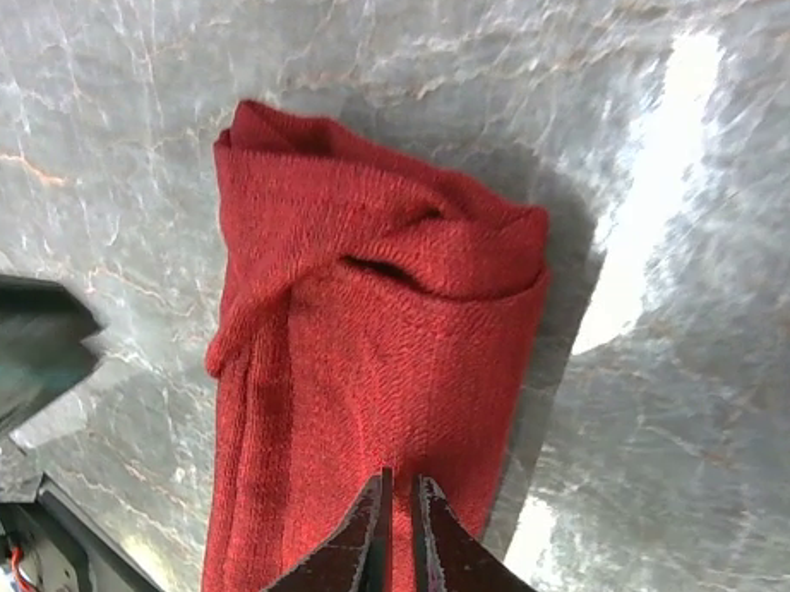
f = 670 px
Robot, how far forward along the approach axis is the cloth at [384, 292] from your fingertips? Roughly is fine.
It's 0.02 m.
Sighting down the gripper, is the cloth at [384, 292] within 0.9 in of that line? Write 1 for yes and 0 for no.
0
